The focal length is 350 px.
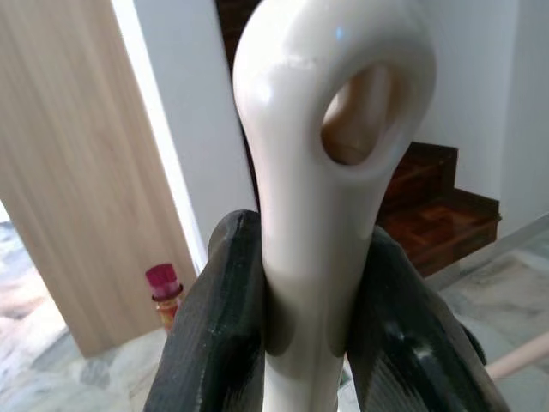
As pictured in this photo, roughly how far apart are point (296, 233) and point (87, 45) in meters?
1.077

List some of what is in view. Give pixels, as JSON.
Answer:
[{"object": "upright broom handle", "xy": [317, 172]}]

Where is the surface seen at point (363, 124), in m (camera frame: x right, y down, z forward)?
(0.015, -0.014, 0.061)

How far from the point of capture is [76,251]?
1047 millimetres

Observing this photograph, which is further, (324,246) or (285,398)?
(285,398)

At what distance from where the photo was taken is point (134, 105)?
3.303 ft

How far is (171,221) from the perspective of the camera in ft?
3.782

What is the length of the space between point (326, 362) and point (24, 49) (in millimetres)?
1096

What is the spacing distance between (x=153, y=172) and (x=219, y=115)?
0.458 metres

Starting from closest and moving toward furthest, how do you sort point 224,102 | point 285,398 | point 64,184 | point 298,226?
point 298,226 < point 285,398 < point 224,102 < point 64,184

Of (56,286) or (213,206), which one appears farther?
(56,286)

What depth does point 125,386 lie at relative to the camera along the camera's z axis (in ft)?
3.378

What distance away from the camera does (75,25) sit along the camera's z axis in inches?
35.15

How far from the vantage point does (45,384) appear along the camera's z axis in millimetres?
1089

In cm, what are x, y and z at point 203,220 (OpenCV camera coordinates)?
(-16.2, 3.7, 77.5)

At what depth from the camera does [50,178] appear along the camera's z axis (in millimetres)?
963

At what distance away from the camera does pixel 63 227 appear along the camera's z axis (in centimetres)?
101.2

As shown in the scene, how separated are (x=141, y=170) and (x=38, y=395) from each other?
752mm
